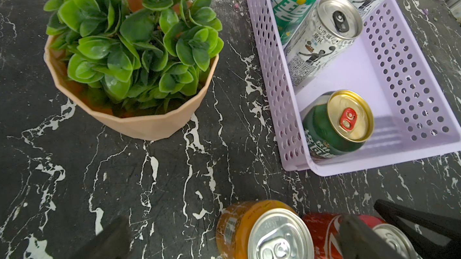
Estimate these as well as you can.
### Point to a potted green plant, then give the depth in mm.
x=132, y=49, 159 mm

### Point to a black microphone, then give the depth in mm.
I don't see a black microphone.

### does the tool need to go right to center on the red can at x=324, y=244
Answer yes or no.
yes

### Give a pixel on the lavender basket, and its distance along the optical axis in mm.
x=381, y=72, 410 mm

